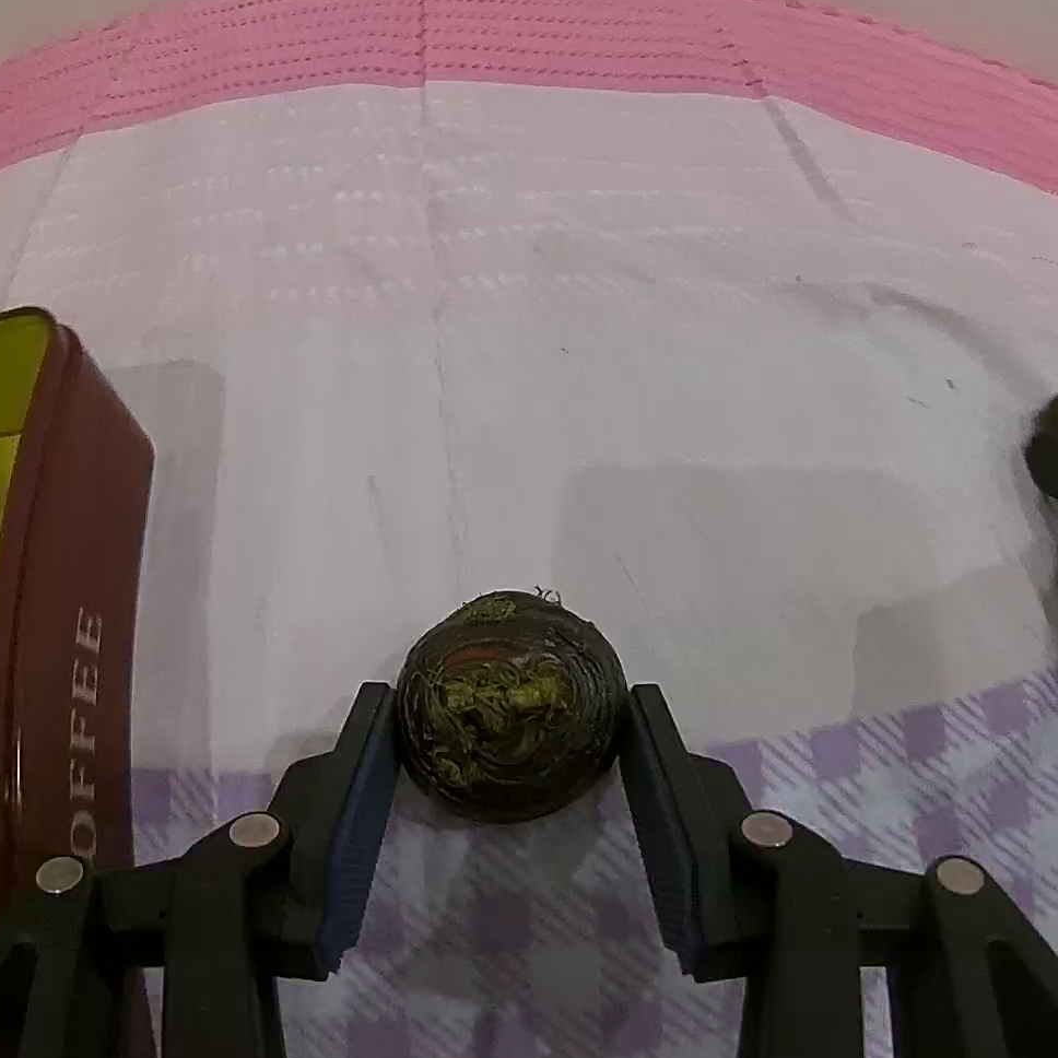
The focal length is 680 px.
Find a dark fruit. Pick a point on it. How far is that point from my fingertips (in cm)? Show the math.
Where the fingertips would meet: at (509, 706), depth ≈ 13.1 cm
Dark fruit: at (508, 707), depth ≈ 10.1 cm
Ahead = object depth - fingertip depth = 10.1 - 13.1 = -3.0 cm
Right of the fingertips ≈ 0.0 cm
Down from the fingertips ≈ -0.8 cm
Total distance = √(ahead² + right² + down²) = √((-3.0)² + 0.0² + (-0.8)²) = 3.1 cm
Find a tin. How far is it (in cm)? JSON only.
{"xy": [74, 554], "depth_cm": 11.4}
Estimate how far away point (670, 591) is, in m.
0.148
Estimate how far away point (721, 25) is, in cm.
26.6
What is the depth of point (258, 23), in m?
0.254
